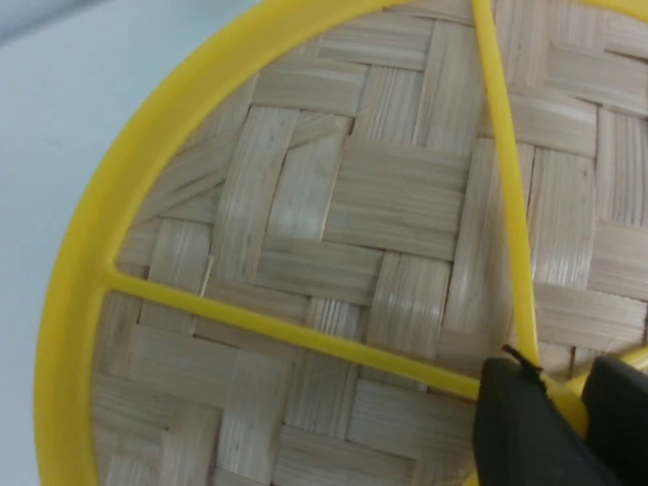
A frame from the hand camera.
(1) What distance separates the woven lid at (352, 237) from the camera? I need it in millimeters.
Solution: 127 mm
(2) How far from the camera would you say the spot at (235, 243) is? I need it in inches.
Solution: 5.1 in
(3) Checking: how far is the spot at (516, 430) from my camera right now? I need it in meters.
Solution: 0.092 m
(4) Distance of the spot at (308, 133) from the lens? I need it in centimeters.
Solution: 13.6 cm
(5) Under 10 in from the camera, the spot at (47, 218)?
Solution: no
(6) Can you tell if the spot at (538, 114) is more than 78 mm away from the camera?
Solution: yes
